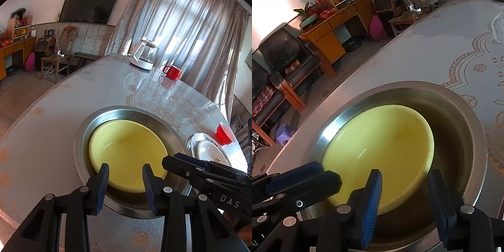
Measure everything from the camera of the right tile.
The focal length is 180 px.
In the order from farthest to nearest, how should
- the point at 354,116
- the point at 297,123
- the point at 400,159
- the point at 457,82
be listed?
the point at 297,123
the point at 457,82
the point at 354,116
the point at 400,159

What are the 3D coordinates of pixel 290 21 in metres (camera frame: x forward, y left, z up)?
(2.280, 1.435, 1.600)

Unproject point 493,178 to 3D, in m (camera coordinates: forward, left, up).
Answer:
(0.134, -0.100, -0.048)

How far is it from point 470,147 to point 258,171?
2.517m

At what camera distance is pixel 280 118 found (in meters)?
2.492

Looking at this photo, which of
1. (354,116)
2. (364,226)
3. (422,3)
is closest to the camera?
(364,226)

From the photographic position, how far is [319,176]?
0.126 metres

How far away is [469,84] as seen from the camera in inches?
8.55

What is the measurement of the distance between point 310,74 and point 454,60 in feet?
8.719

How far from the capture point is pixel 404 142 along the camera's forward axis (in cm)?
18.8

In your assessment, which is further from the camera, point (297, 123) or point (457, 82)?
point (297, 123)

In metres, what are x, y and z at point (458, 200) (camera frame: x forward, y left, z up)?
(0.079, -0.039, -0.037)

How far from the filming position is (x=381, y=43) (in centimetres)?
248.6

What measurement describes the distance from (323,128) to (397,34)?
2123mm

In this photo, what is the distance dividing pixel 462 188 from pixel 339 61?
294.3 centimetres

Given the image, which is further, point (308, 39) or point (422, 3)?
point (308, 39)

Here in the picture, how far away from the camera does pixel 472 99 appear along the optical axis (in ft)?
0.650

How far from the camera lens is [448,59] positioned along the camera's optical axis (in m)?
0.270

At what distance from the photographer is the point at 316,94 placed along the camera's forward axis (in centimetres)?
238.1

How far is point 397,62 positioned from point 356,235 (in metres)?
0.317

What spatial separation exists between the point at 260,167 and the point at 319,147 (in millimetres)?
2390

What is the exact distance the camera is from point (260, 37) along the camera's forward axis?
220.7cm

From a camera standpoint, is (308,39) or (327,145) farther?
(308,39)
